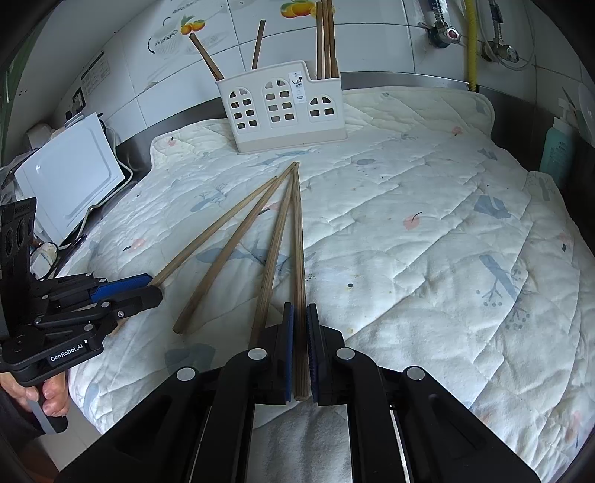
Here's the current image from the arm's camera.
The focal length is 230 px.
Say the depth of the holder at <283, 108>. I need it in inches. 11.7 in
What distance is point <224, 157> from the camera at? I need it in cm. 37.8 cm
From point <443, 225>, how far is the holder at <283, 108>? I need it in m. 0.280 m
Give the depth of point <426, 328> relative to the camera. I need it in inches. 4.1 in
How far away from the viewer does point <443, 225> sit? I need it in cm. 15.6 cm
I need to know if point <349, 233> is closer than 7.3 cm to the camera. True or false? false
